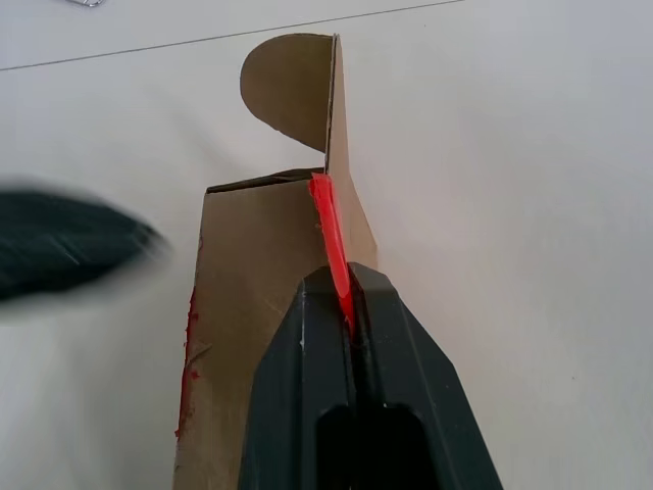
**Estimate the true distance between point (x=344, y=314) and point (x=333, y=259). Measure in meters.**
0.012 meters

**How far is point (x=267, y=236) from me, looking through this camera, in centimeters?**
12.8 centimeters

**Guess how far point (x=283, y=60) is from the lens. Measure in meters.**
0.114 meters

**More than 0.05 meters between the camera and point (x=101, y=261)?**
yes

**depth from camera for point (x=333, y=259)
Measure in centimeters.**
7.6 centimeters

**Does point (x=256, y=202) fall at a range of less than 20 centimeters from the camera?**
yes

